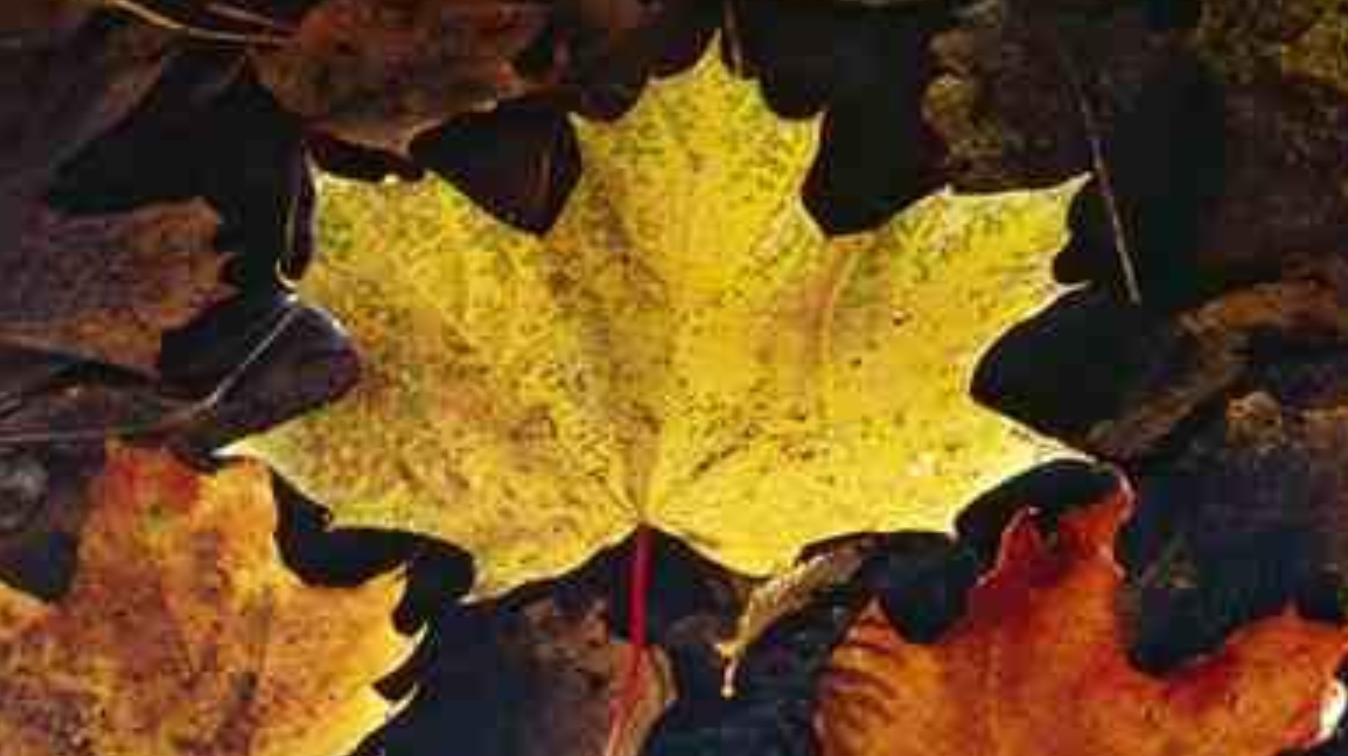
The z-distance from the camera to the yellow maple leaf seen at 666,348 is 46 cm.
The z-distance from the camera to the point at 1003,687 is 46 cm.
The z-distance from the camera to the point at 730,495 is 47 cm.
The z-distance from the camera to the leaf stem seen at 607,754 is 48 cm.
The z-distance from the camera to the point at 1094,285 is 49 cm.
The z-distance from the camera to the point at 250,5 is 51 cm.
